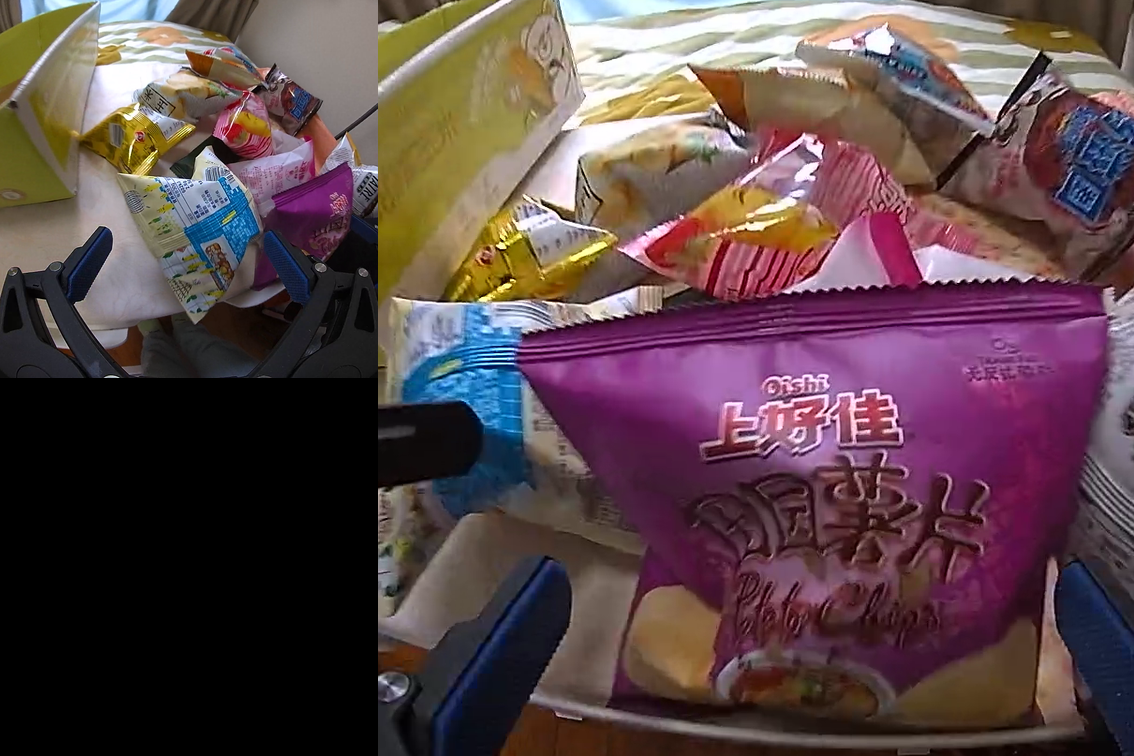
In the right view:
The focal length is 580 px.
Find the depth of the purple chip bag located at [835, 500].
It's 0.116m away.
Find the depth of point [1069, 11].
It's 1.029m away.
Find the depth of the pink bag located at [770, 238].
It's 0.209m away.
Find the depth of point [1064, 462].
It's 0.108m away.
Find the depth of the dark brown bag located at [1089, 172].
It's 0.227m away.
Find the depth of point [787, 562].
It's 0.122m away.
